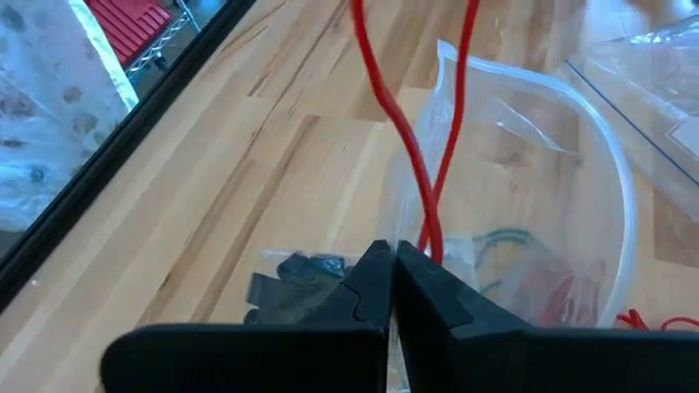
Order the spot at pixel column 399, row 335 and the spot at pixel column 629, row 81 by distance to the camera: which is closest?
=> The spot at pixel column 399, row 335.
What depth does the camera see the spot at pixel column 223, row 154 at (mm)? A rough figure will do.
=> 368 mm.
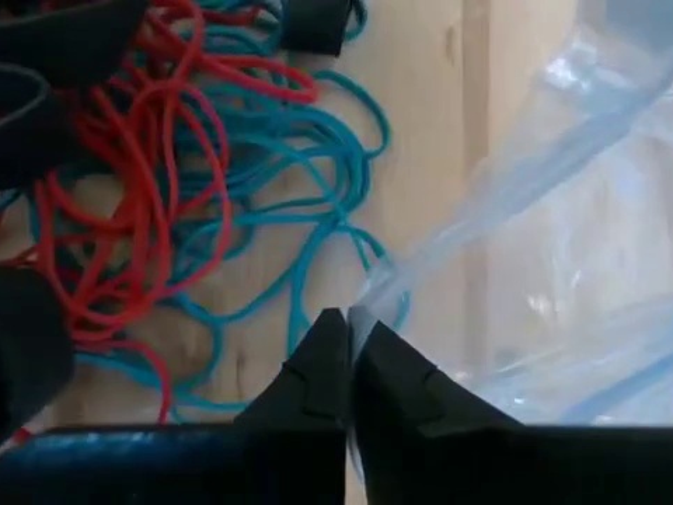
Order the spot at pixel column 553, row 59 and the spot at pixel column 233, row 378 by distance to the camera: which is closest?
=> The spot at pixel column 233, row 378.
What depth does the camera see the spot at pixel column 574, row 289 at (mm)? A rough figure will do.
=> 191 mm.
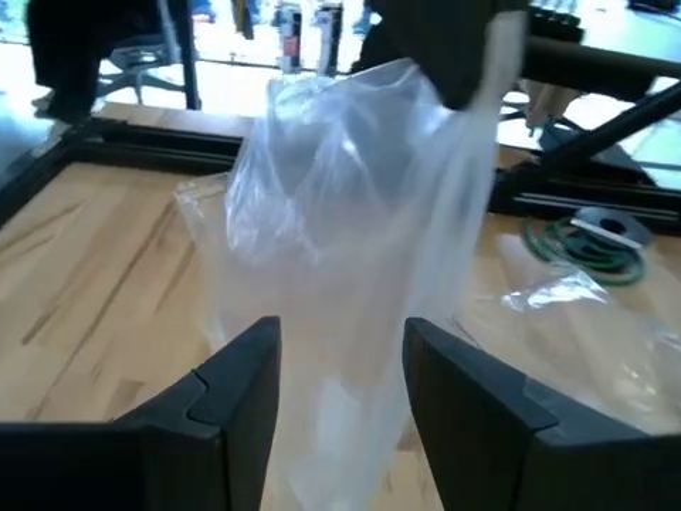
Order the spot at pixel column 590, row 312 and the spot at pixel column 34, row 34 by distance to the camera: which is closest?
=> The spot at pixel column 590, row 312.
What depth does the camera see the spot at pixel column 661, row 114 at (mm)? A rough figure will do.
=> 472 mm.
